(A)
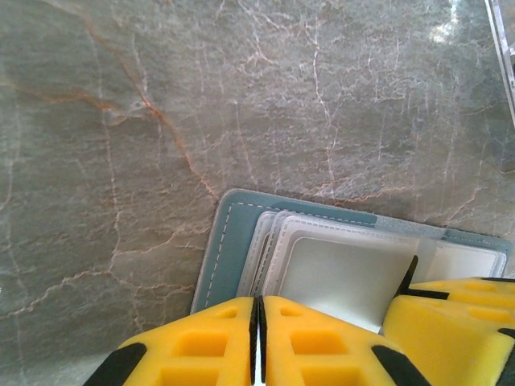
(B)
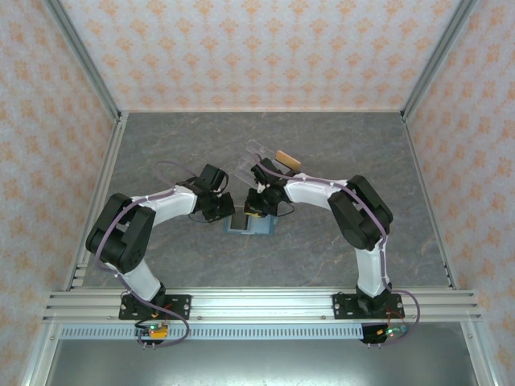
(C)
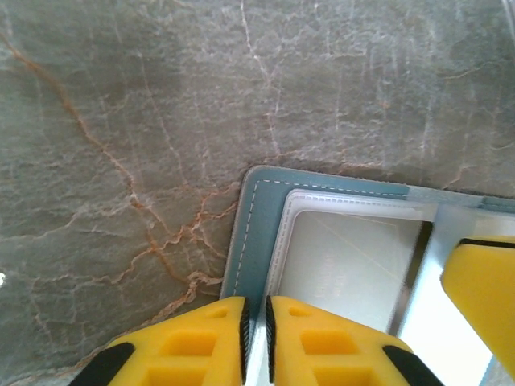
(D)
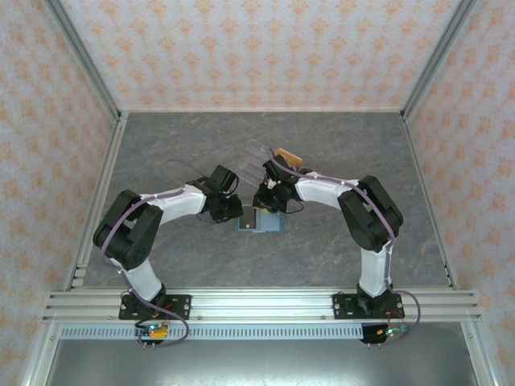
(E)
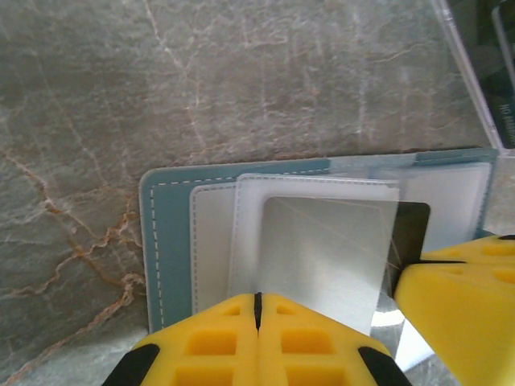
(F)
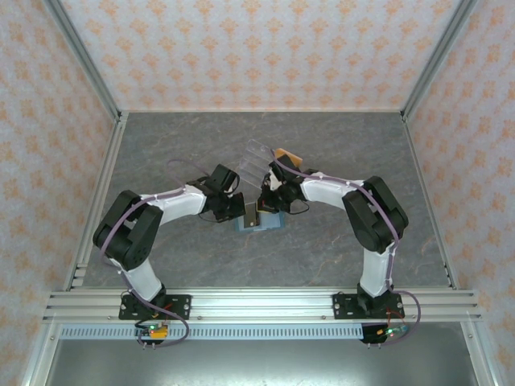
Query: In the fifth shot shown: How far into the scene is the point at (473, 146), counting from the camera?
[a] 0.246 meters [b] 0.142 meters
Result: b
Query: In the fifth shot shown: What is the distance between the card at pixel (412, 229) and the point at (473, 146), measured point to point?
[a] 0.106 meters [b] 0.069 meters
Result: b
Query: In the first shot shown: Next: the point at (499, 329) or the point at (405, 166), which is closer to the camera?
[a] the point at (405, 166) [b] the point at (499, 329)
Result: b
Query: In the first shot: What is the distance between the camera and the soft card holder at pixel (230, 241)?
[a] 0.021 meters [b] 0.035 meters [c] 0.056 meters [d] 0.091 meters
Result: d
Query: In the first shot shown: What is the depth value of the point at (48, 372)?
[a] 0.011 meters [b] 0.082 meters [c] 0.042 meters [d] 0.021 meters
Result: b
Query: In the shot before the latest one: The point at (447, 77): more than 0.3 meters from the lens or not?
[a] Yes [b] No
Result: b
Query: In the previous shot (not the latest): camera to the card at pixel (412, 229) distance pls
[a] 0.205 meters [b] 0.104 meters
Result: b
